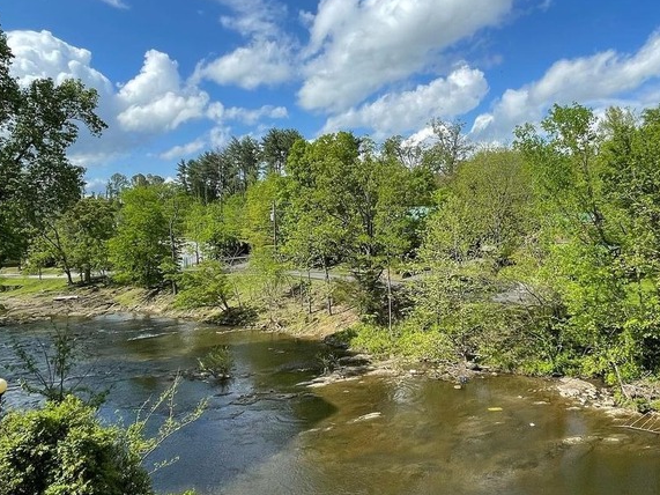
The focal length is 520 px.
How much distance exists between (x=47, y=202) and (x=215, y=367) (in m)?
10.4

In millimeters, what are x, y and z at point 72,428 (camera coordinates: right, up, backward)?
(-4058, -2858, -8448)

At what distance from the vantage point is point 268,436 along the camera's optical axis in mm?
17593

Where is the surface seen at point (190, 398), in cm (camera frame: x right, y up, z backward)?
(-592, -642, -2246)

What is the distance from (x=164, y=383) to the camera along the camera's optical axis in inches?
985

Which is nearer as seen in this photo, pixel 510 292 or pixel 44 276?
pixel 510 292

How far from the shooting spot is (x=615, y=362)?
18533 millimetres

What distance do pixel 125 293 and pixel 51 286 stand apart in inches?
575

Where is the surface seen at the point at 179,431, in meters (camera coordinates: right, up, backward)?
(-5.31, -6.54, -18.74)

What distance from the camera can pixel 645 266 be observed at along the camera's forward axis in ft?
56.8

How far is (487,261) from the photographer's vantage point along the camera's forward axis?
2500cm

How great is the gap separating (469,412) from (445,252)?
8894 mm

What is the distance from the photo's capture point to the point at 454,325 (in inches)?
945

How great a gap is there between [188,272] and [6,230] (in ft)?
69.4

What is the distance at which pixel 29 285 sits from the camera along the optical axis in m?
65.9

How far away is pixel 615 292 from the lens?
18.5 metres

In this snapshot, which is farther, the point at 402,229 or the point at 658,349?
the point at 402,229

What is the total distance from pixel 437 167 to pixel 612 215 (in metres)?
43.0

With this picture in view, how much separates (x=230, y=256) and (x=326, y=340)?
101 feet

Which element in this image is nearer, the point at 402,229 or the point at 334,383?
the point at 334,383

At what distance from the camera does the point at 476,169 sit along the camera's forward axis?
40.8 m

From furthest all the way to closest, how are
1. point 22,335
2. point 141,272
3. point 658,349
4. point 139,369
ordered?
point 141,272, point 22,335, point 139,369, point 658,349

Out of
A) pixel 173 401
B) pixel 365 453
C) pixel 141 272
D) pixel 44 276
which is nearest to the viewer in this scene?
pixel 365 453
